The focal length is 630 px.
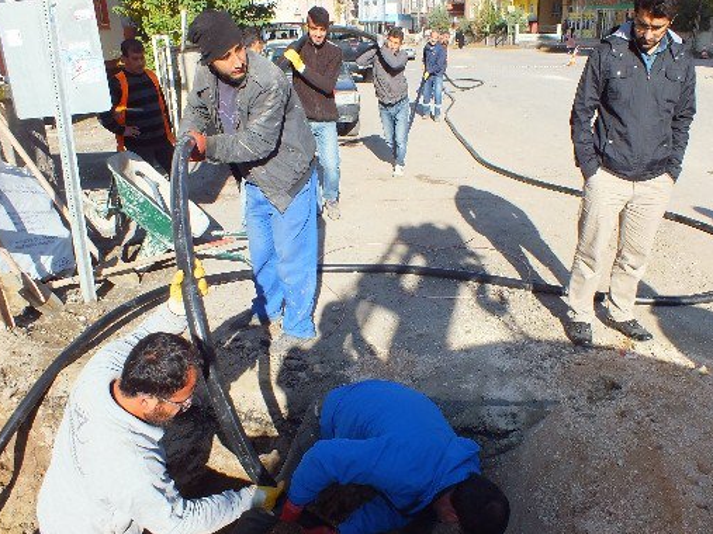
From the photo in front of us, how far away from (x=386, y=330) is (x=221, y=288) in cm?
149

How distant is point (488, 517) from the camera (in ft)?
7.50

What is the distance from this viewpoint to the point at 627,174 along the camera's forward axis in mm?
3655

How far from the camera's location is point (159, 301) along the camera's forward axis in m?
4.69

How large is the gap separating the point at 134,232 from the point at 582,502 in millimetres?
4961

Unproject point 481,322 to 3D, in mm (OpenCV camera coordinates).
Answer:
(868, 386, 4378)

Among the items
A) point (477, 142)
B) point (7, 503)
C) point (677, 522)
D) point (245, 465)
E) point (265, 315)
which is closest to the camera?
point (677, 522)

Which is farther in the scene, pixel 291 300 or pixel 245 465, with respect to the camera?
pixel 291 300

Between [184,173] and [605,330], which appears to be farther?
[605,330]

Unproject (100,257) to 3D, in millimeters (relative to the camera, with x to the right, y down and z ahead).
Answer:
(-2242, -78, 5581)

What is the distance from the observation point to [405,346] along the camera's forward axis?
13.5ft

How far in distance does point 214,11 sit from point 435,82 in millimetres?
10331

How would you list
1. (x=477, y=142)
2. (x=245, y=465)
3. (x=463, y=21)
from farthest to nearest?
(x=463, y=21) > (x=477, y=142) > (x=245, y=465)

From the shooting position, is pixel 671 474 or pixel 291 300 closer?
pixel 671 474

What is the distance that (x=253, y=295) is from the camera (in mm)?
4918

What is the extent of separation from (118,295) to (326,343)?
1.78 metres

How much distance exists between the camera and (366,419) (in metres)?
2.73

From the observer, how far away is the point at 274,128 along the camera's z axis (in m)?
3.51

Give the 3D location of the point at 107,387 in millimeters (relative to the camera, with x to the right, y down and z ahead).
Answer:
(-937, 453, 2386)

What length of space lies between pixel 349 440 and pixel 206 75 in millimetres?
2240

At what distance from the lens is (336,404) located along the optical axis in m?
2.95

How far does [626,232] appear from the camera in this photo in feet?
12.8

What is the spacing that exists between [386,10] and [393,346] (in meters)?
80.4
